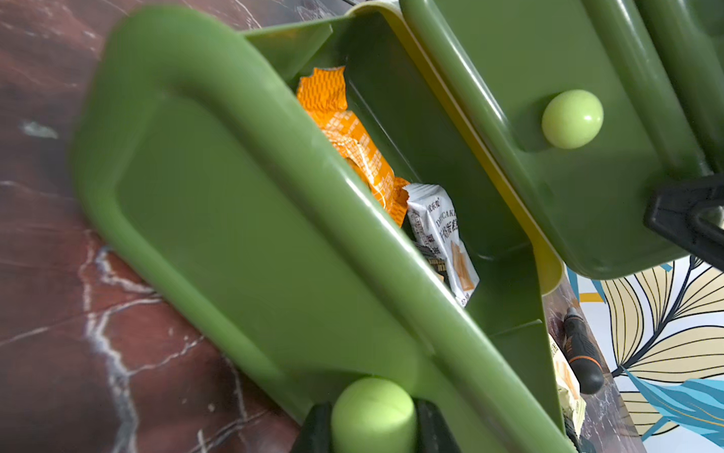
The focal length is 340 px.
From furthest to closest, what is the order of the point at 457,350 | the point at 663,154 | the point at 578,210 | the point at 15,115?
the point at 578,210
the point at 663,154
the point at 15,115
the point at 457,350

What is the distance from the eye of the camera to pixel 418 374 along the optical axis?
85 millimetres

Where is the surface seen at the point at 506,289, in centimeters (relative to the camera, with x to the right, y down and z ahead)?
(10.3, 4.2, 24.0)

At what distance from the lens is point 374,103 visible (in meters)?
0.24

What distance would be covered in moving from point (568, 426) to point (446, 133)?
0.25m

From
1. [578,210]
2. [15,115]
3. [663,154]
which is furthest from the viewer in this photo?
[578,210]

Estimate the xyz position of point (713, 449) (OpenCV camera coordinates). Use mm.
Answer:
(529, 313, 497)

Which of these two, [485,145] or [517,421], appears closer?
[517,421]

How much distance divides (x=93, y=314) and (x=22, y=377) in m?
0.02

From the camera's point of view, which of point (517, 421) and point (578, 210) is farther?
point (578, 210)

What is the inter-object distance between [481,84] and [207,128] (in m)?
0.14

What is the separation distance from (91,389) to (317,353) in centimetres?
5.6

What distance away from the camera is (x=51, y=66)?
0.11 meters

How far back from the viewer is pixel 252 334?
0.10 meters

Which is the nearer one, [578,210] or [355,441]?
[355,441]

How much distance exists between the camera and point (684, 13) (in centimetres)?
12.9

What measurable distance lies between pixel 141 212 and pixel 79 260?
3.0 cm

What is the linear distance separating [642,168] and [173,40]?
0.20 m

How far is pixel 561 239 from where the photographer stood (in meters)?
0.19

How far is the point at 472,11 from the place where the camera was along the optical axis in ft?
0.50

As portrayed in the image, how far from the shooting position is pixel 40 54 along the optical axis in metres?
0.11

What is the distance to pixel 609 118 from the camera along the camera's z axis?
15.6cm

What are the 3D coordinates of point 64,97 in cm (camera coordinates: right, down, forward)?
(-9.5, -3.8, 11.1)
